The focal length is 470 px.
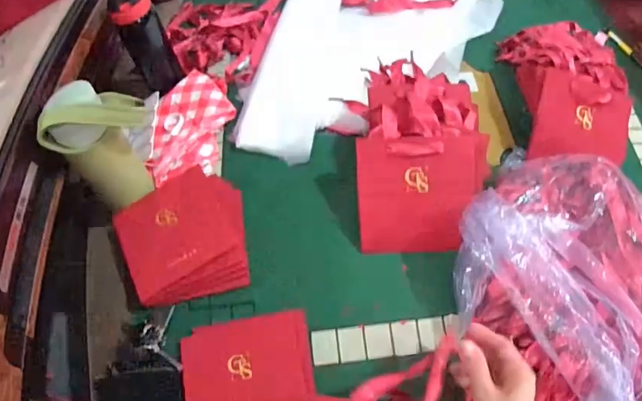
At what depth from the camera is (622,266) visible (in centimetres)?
43.3

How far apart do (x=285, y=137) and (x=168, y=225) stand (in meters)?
0.200

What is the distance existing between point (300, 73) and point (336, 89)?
2.71 inches

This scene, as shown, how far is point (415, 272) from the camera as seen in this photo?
54.5 centimetres

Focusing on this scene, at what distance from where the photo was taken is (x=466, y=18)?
759 mm

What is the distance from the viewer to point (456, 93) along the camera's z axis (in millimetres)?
604

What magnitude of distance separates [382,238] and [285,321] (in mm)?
149

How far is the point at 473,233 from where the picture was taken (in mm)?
474

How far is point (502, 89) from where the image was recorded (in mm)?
701

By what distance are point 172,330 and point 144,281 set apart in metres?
0.068

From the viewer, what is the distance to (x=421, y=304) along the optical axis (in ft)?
1.729

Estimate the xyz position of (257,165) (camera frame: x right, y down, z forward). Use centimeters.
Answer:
(-8.8, -4.9, 64.5)

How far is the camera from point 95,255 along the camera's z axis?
0.611 metres

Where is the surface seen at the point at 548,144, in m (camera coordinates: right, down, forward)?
(0.300, -0.086, 0.577)

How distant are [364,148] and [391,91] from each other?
0.110 m

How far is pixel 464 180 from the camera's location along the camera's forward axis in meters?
0.543

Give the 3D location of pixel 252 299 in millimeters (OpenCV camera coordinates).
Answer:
(-84, 118, 560)
